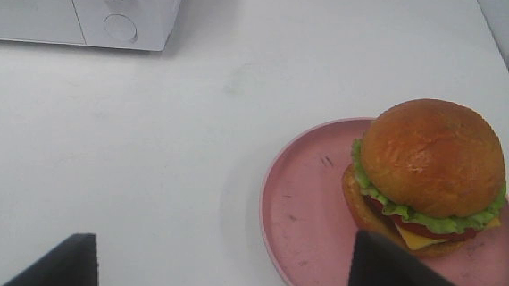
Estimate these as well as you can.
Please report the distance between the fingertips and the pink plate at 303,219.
My estimate: 27.3 centimeters.
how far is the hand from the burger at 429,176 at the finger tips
That's about 21.6 centimeters.
